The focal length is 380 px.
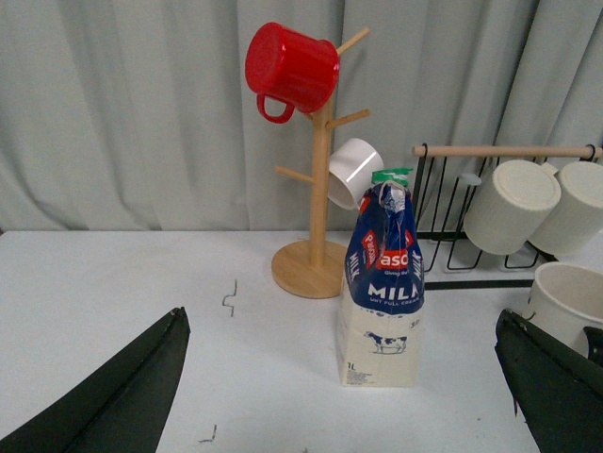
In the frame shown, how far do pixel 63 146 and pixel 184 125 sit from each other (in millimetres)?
168

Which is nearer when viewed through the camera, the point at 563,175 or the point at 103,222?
the point at 563,175

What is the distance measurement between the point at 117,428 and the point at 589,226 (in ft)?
1.73

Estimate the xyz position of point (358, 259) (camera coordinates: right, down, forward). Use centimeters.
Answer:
(5.1, 2.4, 33.8)

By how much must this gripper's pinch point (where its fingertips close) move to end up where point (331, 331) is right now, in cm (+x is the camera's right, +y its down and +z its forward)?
(2.6, 9.5, 34.0)

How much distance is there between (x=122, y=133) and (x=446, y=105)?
44.4 cm

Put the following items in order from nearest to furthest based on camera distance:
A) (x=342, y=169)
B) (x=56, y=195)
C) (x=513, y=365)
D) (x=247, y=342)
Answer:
1. (x=513, y=365)
2. (x=247, y=342)
3. (x=342, y=169)
4. (x=56, y=195)

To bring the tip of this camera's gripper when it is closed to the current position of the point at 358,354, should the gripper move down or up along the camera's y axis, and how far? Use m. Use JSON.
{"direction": "down", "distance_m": 0.093}

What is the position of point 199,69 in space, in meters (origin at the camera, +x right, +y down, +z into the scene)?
(-0.126, -0.201, 0.462)

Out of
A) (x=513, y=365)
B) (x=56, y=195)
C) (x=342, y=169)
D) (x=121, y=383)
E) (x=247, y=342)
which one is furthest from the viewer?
(x=56, y=195)

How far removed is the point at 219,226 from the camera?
61.6 centimetres

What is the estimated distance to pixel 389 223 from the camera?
298 mm

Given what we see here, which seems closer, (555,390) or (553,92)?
(555,390)

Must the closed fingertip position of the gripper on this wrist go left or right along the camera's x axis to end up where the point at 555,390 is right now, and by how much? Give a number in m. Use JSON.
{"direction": "right", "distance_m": 0.045}

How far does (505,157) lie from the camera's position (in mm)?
502

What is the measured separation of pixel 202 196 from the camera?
22.60 inches

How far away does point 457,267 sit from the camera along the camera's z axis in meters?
0.54

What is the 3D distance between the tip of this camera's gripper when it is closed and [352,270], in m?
0.25

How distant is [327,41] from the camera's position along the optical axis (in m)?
0.37

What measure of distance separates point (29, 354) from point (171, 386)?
1.377 feet

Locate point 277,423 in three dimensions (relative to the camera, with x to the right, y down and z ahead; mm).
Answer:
(-22, 175, 344)

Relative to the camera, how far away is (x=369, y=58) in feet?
1.50

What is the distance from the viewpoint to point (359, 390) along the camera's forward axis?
0.38 metres

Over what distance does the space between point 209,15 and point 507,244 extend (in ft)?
1.48

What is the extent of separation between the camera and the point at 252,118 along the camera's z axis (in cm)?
49.4

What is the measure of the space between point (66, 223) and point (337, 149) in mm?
455

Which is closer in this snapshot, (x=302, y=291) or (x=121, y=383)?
(x=121, y=383)
